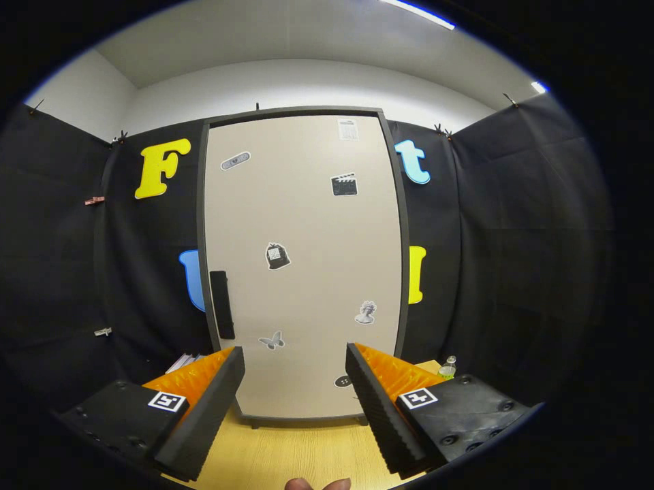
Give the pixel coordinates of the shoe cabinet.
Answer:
(303, 116)

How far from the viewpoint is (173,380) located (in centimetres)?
7.1

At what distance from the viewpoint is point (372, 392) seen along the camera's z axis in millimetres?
84

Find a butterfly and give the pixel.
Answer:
[272, 341]

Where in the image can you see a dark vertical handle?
[222, 304]

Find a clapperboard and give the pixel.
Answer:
[344, 184]

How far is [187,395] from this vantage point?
0.063 m

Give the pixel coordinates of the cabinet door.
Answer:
(303, 224)

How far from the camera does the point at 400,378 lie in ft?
0.295

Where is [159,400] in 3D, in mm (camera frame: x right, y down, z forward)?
(-62, 71, 46)

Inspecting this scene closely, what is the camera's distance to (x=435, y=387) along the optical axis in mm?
69

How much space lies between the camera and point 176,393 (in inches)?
2.44

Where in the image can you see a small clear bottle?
[448,367]

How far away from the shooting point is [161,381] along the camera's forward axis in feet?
0.216

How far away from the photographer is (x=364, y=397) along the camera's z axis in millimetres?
92
